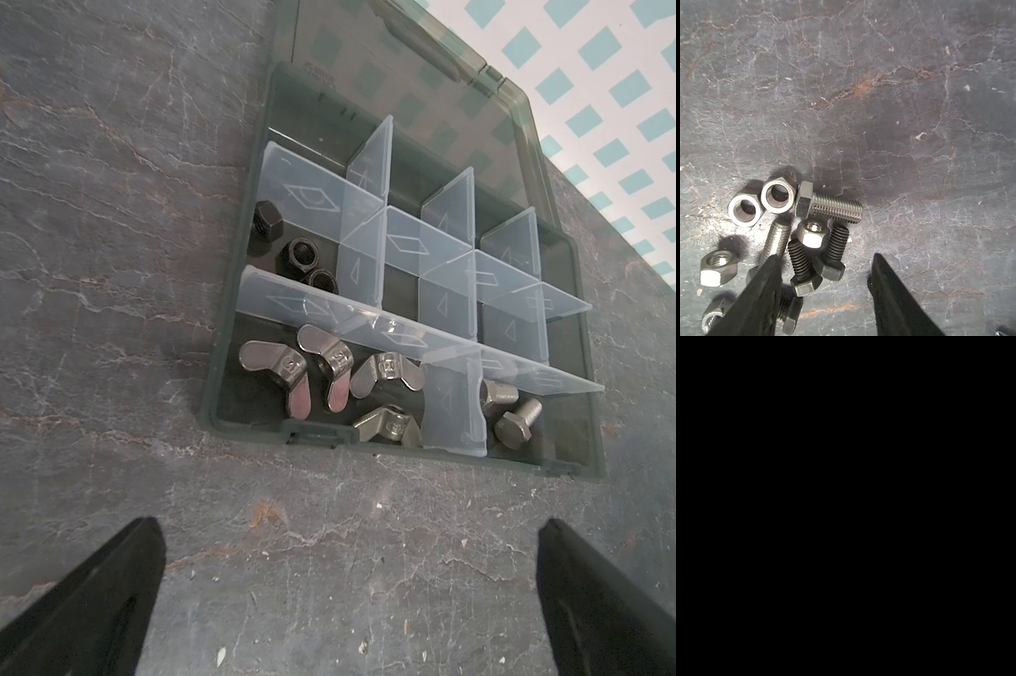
With 2 centimetres more along my pointing direction, would I still be short of the loose screws near 830,208? Reply YES or NO.
YES

Give the lateral move that would center the gripper on the loose screws near 830,208.
About 0.4 centimetres to the right, I think.

